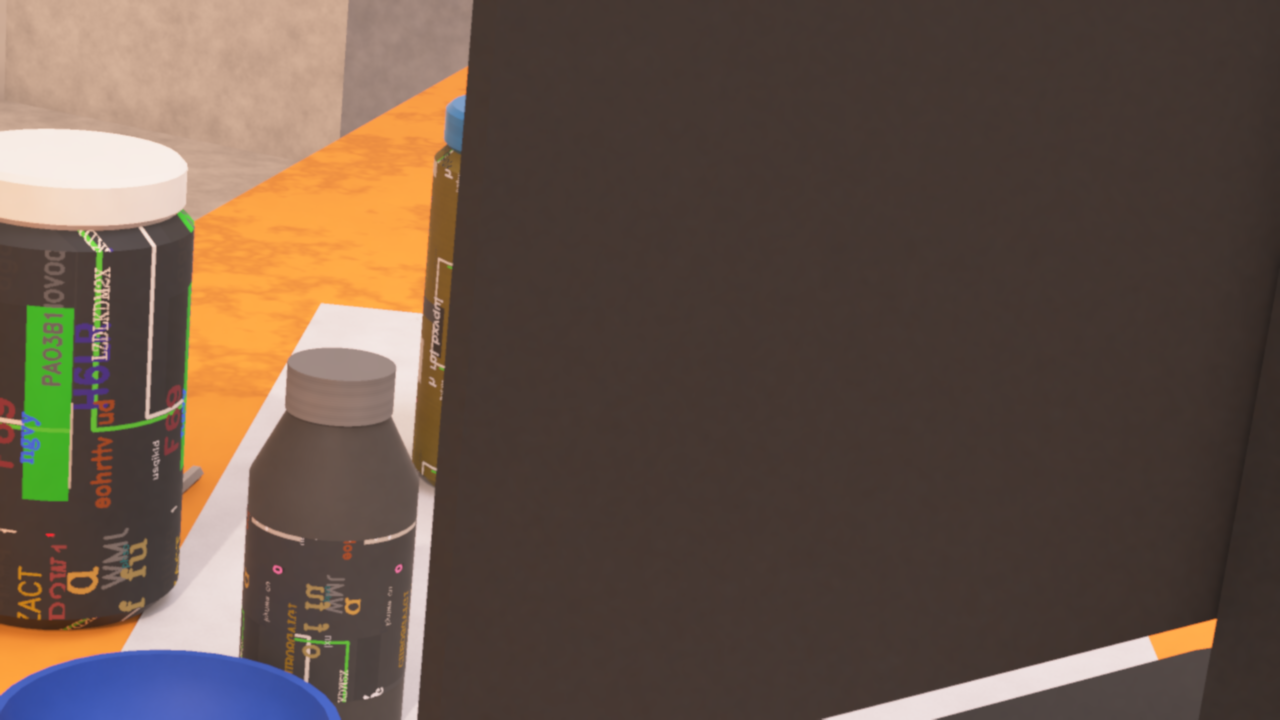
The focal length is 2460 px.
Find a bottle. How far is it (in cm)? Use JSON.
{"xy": [333, 535], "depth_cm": 66.8}
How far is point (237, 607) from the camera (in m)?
0.78
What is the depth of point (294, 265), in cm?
116.6
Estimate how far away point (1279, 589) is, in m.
0.62
